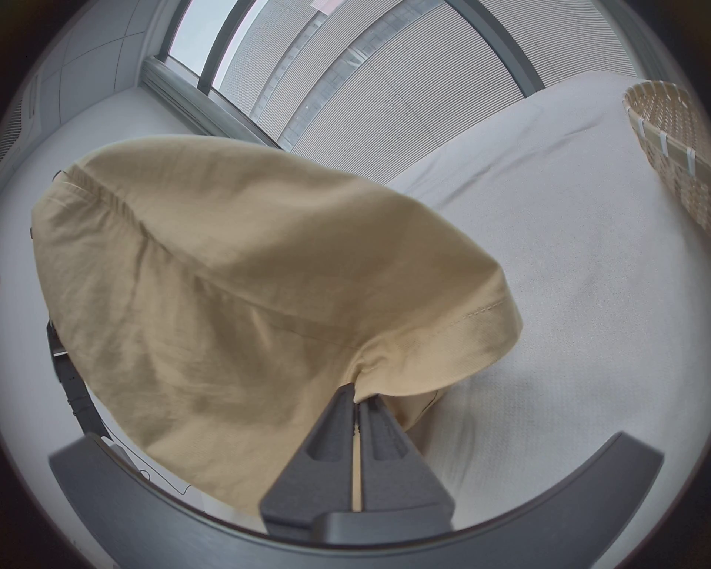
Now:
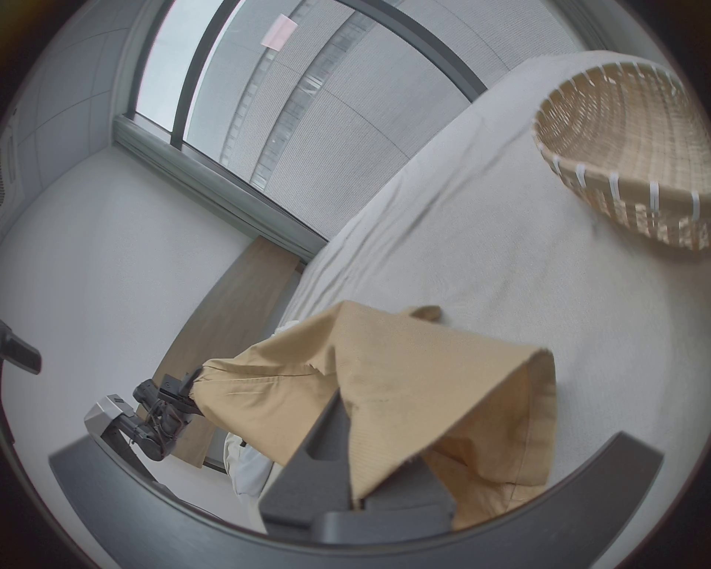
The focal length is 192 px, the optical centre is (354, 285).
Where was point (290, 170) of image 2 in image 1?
[319, 138]
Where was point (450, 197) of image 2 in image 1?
[503, 175]
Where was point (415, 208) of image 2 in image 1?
[456, 185]
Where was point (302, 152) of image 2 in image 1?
[335, 120]
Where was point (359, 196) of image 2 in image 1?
[388, 176]
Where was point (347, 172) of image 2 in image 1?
[380, 149]
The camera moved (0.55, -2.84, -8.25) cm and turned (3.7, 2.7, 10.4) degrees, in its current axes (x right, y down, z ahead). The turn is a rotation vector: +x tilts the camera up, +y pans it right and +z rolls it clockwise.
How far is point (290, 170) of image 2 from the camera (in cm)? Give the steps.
Match in image 1: (319, 138)
Lens distortion: too large to triangulate
Depth ~ 119.8 cm
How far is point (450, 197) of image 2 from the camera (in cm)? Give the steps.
Match in image 1: (503, 175)
Lens distortion: too large to triangulate
Depth ~ 35.5 cm
